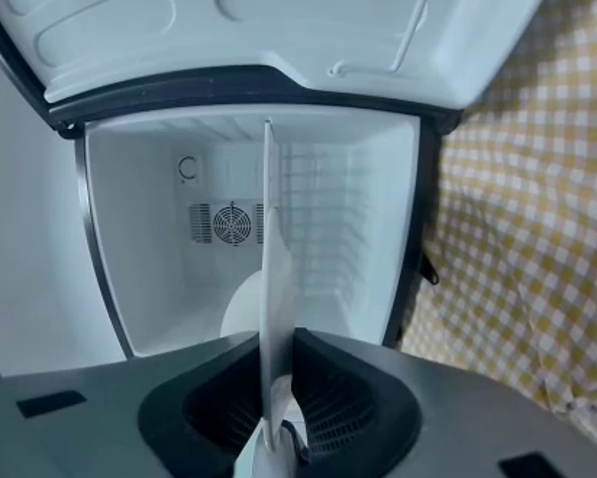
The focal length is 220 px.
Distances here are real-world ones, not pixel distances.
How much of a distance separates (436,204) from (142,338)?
0.51 m

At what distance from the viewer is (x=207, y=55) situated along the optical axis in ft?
0.41

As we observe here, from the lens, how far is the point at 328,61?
0.12m

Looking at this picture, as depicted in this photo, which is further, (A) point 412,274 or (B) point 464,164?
(A) point 412,274

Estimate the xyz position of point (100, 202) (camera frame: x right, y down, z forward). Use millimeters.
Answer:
(-267, -47, 230)

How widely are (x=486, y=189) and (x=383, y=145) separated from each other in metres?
0.16

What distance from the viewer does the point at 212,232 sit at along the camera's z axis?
451 mm

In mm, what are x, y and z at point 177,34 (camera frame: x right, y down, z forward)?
(-87, -150, 108)

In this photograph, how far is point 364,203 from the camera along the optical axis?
1.276 feet

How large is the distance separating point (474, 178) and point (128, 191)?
1.507 feet

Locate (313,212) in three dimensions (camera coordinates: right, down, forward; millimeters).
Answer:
(32, -56, 454)

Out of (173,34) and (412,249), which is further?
(412,249)

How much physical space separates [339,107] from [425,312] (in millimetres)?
284

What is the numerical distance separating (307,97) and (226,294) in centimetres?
44.0

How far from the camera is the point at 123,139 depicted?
0.24 metres

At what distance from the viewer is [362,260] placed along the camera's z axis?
0.40 meters

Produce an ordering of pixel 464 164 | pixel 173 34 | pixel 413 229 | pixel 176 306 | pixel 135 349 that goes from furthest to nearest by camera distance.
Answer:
pixel 176 306 > pixel 135 349 > pixel 413 229 > pixel 464 164 > pixel 173 34

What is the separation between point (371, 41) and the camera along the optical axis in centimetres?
11.8

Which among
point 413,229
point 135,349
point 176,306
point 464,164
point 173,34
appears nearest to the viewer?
point 173,34

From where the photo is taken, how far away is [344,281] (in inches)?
19.43

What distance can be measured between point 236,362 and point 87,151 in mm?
315

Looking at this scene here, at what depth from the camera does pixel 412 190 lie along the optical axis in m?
0.25

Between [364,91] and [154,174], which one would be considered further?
[154,174]
